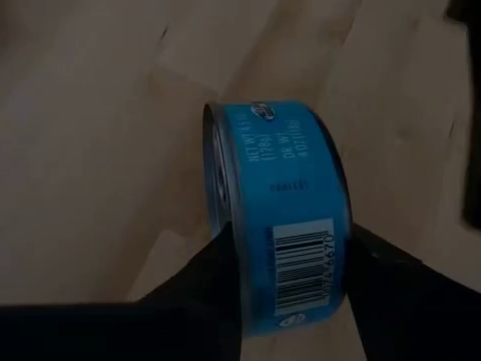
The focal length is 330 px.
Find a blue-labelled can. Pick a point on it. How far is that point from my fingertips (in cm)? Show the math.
Where the fingertips would meet: at (298, 240), depth ≈ 11.0 cm
Blue-labelled can: at (277, 184), depth ≈ 8.7 cm
Forward = object depth − fingertip depth = 8.7 − 11.0 = -2.3 cm
Right of the fingertips ≈ -0.8 cm
Down from the fingertips ≈ -1.9 cm
Distance = √(forward² + right² + down²) = √((-2.3)² + (-0.8)² + (-1.9)²) = 3.1 cm
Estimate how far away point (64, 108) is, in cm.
15.9
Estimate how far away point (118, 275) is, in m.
0.148
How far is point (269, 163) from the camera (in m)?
0.089
